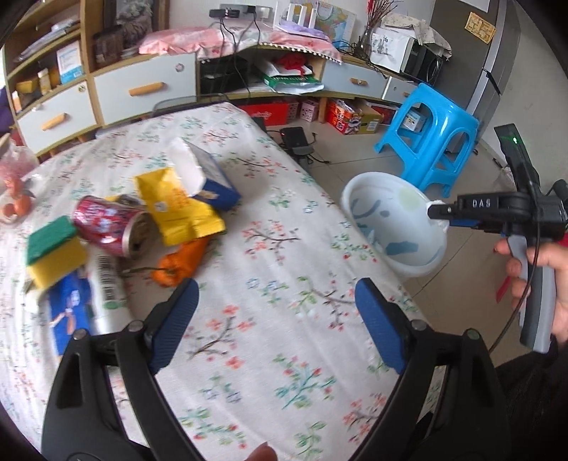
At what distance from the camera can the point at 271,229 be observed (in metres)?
0.225

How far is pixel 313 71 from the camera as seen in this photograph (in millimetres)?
825

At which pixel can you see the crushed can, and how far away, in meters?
[110,227], 0.146 meters

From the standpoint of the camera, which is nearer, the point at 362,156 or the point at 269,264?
the point at 269,264

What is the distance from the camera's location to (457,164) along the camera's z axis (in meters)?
0.784

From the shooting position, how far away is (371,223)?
16.72 inches

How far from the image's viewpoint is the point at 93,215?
0.148 meters

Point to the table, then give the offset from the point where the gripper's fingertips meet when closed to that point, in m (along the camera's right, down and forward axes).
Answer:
[284, 220], offset (0.010, -0.038, 0.104)

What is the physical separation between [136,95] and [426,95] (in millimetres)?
1141

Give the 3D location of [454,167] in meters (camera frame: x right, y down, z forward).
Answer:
(0.907, -0.280, 0.801)

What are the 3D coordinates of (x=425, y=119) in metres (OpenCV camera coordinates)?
(1.161, -0.803, 1.255)

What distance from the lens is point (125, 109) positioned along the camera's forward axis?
0.554 meters

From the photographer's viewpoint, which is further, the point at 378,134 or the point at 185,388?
the point at 378,134

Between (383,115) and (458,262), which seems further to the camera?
(383,115)

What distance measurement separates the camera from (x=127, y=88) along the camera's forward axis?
49.9 cm

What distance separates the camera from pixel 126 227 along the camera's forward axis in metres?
0.150

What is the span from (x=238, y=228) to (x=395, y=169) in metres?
0.995

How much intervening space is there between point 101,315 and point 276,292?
0.148 m

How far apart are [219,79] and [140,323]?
830mm
